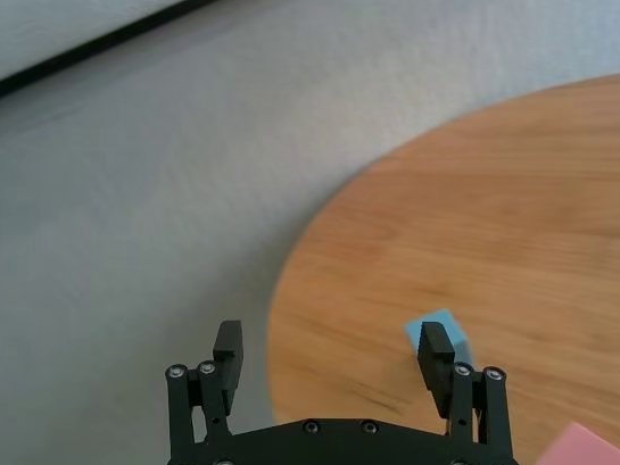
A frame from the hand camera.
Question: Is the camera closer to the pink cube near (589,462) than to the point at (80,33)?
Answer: Yes.

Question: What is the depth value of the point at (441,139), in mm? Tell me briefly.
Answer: The camera is separated from the point at (441,139) by 551 mm.

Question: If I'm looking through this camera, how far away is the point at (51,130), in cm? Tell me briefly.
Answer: The z-distance from the camera to the point at (51,130) is 41.9 cm.

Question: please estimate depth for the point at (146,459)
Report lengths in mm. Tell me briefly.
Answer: The point at (146,459) appears at a camera distance of 626 mm.

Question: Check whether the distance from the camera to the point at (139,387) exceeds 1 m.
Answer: No.

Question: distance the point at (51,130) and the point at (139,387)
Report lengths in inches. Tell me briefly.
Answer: The estimated distance from the point at (139,387) to the point at (51,130) is 13.3 in.

